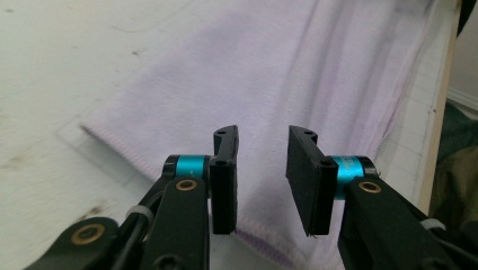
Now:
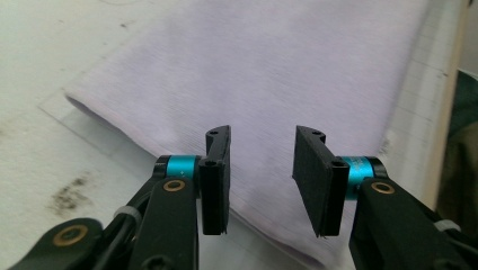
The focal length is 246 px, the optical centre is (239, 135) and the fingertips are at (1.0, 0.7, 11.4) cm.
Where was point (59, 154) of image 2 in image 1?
[76, 182]
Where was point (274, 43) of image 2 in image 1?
[264, 73]
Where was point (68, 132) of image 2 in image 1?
[83, 159]
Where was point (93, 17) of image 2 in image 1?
[106, 44]
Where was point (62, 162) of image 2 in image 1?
[79, 190]
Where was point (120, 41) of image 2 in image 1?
[131, 68]
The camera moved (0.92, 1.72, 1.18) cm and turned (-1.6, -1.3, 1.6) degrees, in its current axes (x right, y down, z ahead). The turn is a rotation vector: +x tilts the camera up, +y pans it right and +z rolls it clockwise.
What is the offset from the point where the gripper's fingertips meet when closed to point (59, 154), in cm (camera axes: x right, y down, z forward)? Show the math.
Match in image 1: (76, 182)
Lens distortion: small
Corrected for the turn = (76, 182) rotated by (1.6, 1.3, -1.6) degrees = (86, 179)
Parallax in x = 86 - 59 = 27 px
Pixels from centre = 86 - 239 = -153 px
Depth = (focal length · move right - pixels from centre · move ahead) / parallax = (246 · 0.92 - (-153) · 1.18) / 27 = (226.32 - (-180.54)) / 27 = 406.86 / 27 = 15.1 cm
Right of the camera ≈ -11.2 cm
Down from the camera ≈ 1.2 cm
From the fingertips = (right, down, depth) - fingertips = (-11.2, 1.2, 15.1) - (1.0, 0.7, 11.4) = (-12.2, 0.5, 3.7) cm
Between the fingers? no
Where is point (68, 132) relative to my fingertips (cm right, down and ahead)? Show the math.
Match in image 1: (83, 159)
Lens distortion: small
Corrected for the turn = (83, 159) rotated by (1.6, 1.3, -1.6) degrees = (92, 156)
Parallax in x = 92 - 68 = 24 px
Pixels from centre = 92 - 239 = -147 px
Depth = (focal length · move right - pixels from centre · move ahead) / parallax = (246 · 0.92 - (-147) · 1.18) / 24 = (226.32 - (-173.46)) / 24 = 399.78 / 24 = 16.7 cm
Right of the camera ≈ -11.8 cm
Down from the camera ≈ -0.2 cm
From the fingertips = (right, down, depth) - fingertips = (-11.8, -0.2, 16.7) - (1.0, 0.7, 11.4) = (-12.8, -0.9, 5.3) cm
Between the fingers? no
